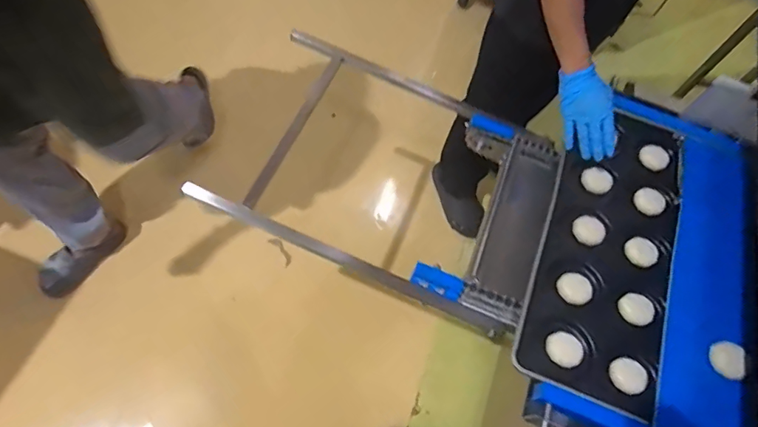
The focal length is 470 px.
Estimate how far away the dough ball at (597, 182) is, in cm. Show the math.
Edge pixels: (580, 180), (613, 180)
True span ~ 6.5 cm
Span in the image = 613 - 580 = 33 px
Distance from the camera = focal length * true span / span in the image = 470 * 6.5 / 33 = 92.6 cm
